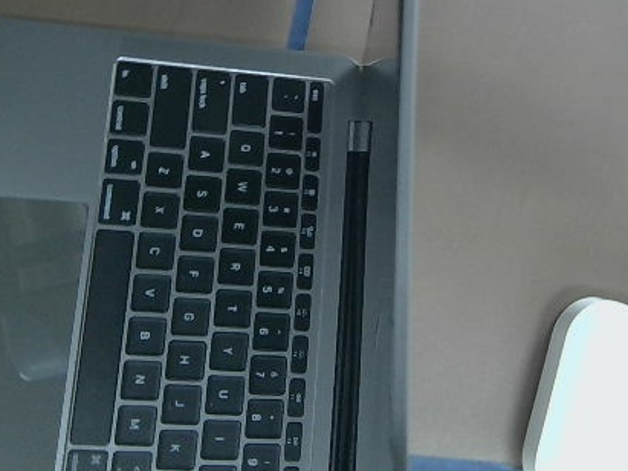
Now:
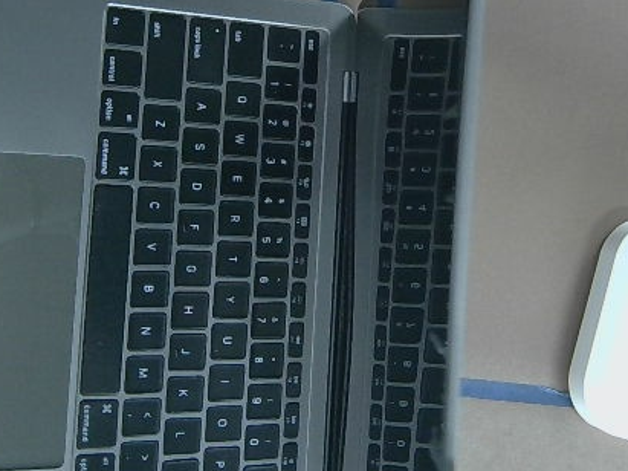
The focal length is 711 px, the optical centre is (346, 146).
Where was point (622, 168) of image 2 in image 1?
[573, 251]
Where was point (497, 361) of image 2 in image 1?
[450, 443]
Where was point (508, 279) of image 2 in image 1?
[460, 361]
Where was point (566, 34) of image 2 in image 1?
[517, 123]
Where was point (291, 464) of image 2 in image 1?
out of view
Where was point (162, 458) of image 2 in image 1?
out of view
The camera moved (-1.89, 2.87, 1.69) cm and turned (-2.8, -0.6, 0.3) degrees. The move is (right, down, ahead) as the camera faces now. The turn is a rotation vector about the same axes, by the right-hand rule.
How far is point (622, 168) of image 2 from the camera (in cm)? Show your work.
In image 1: (573, 251)
Lens distortion: small
With the camera's turn undone = (573, 251) rotated by (2.8, 0.6, -0.3) degrees = (580, 215)
Disparity in y = 215 − 168 = 47 px
Pixels from centre = 215 − 146 = 69 px
Depth = (focal length × move down − pixels from centre × move ahead) ÷ disparity = (711 × 2.87 − 69 × 1.69) ÷ 47 = (2040.57 − 116.61) ÷ 47 = 1923.96 ÷ 47 = 40.9 cm
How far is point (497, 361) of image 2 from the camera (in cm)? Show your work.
In image 1: (450, 443)
Lens distortion: small
With the camera's turn undone = (450, 443) rotated by (2.8, 0.6, -0.3) degrees = (457, 403)
Disparity in y = 403 − 361 = 42 px
Pixels from centre = 403 − 146 = 257 px
Depth = (focal length × move down − pixels from centre × move ahead) ÷ disparity = (711 × 2.87 − 257 × 1.69) ÷ 42 = (2040.57 − 434.33) ÷ 42 = 1606.24 ÷ 42 = 38.2 cm
